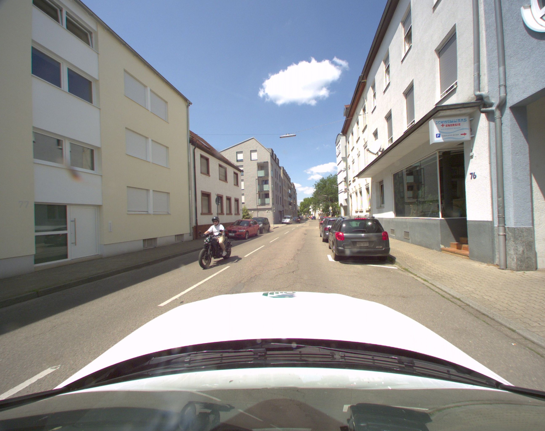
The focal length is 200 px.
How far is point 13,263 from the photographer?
232 inches

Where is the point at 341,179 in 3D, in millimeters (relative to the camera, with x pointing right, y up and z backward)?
(8844, 4630, -27626)

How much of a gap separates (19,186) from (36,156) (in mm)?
1152

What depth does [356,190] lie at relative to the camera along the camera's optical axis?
66.0 feet

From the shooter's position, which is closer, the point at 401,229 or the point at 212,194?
the point at 401,229

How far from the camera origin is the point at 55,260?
22.7 ft

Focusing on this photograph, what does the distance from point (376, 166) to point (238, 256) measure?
8.92 metres

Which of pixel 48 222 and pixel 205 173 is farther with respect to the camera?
pixel 205 173

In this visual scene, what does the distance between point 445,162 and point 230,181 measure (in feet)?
57.6

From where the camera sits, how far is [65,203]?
7.32m

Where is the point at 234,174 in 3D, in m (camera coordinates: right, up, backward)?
(-4.61, 4.33, -22.65)

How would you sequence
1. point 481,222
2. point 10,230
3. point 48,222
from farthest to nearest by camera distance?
point 48,222 > point 10,230 > point 481,222

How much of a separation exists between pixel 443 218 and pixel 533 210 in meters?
2.25

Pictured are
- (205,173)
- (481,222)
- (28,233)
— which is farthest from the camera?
(205,173)

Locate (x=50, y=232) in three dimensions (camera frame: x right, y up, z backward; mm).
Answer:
(-7637, -593, -6910)

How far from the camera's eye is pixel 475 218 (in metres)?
5.54

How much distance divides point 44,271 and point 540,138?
13223 millimetres

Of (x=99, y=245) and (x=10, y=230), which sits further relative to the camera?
(x=99, y=245)

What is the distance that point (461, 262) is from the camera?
17.8ft

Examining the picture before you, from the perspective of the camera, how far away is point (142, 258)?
743 centimetres

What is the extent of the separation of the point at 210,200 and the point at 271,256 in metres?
11.2

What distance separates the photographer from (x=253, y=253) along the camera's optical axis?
827cm

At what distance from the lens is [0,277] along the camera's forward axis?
5346 mm
